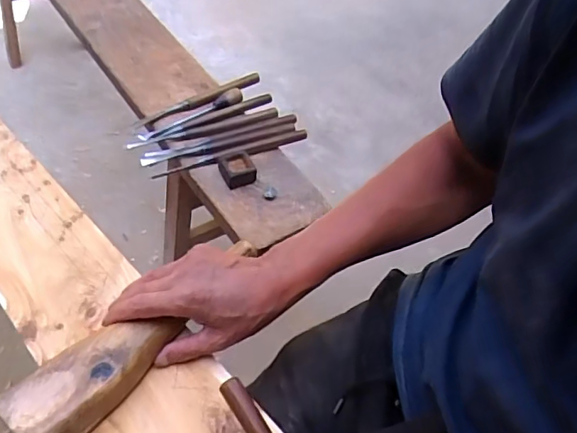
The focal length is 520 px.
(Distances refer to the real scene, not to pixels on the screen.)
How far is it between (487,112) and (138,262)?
3.259 feet

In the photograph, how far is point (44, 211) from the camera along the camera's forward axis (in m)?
0.60

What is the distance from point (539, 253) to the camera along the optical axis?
32.3cm

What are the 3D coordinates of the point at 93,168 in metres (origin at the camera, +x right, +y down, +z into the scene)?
(-0.535, -0.131, 1.414)

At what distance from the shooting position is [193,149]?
812 mm

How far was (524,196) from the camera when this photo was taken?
1.141ft

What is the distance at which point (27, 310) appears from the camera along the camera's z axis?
0.51 metres

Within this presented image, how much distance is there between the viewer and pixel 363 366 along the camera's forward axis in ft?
1.68

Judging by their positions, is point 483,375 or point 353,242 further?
point 353,242

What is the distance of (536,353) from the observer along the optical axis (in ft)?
1.09

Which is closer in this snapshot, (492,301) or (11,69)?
(492,301)

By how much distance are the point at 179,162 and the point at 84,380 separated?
0.43m

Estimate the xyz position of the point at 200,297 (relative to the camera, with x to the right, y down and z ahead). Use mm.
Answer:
(-78, 72, 461)

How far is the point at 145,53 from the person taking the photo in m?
0.98

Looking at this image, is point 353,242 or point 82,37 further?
point 82,37

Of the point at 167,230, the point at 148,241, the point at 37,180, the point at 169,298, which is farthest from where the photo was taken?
the point at 148,241

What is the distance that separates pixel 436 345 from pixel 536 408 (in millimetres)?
101

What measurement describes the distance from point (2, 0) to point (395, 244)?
1620 mm

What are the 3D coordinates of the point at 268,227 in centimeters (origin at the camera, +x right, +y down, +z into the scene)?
(-2.9, 1.6, 74.9)

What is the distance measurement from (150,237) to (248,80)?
1.774ft

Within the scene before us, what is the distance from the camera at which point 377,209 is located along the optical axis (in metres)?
0.50

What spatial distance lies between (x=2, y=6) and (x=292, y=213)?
4.552 ft

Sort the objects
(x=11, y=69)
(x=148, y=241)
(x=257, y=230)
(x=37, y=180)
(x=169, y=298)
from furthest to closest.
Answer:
(x=11, y=69), (x=148, y=241), (x=257, y=230), (x=37, y=180), (x=169, y=298)
